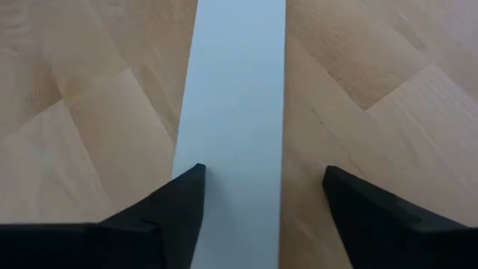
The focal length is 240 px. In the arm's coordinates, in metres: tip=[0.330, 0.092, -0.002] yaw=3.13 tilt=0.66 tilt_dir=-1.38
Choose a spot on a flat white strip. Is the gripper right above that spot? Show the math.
Flat white strip: pixel (235, 97)
Going straight down, the gripper lands at: (262, 176)
Offset right in the picture ≈ -0.011 m
Offset up in the picture ≈ 0.036 m
Picture right, in the arm's axes = (cos(yaw), sin(yaw)) = (cos(3.13), sin(3.13)) = (-1.000, 0.012)
Picture up, in the arm's axes = (-sin(yaw), cos(yaw)) = (-0.012, -1.000)
Move = offset right · picture right + offset up · picture up = -0.011 · (-1.000, 0.012) + 0.036 · (-0.012, -1.000) = (0.011, -0.036) m
Target = tip + move = (0.330, 0.092) + (0.011, -0.036) = (0.341, 0.056) m
Length of the move = √(0.011² + (-0.036)²) = 0.038 m
Lined up (within 0.02 m)? 0.038 ≥ 0.02, so no
